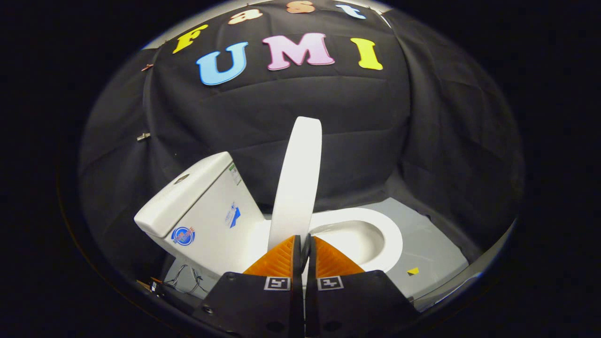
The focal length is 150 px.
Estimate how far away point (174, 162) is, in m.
0.711
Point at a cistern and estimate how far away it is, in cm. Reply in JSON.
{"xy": [199, 211], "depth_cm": 24.9}
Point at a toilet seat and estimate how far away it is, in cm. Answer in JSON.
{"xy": [383, 230], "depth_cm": 39.7}
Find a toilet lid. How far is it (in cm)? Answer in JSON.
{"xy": [297, 187], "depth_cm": 14.1}
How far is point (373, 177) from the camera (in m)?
1.039
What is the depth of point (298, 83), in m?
0.641
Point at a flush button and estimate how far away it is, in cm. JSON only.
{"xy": [181, 179], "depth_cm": 28.1}
